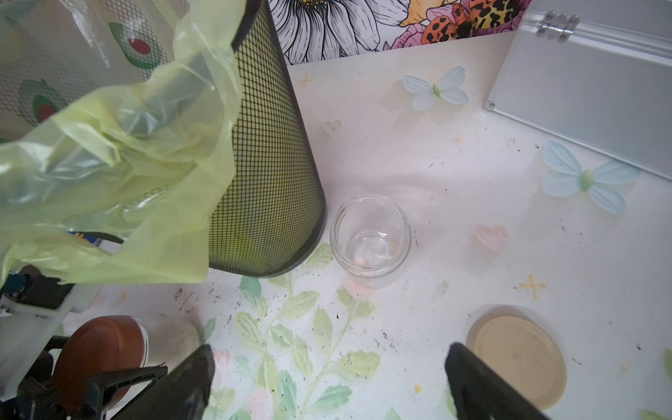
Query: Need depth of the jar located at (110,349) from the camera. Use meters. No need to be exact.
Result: About 0.24 meters from the camera.
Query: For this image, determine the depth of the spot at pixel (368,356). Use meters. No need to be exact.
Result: 0.29 meters or so.
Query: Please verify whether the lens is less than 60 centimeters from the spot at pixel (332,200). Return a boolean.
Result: true
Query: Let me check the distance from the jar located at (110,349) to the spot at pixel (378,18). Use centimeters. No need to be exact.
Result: Looks like 60 centimeters.
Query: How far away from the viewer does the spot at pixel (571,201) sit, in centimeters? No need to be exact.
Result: Looks like 31 centimeters.
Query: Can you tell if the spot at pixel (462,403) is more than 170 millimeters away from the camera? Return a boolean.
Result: false
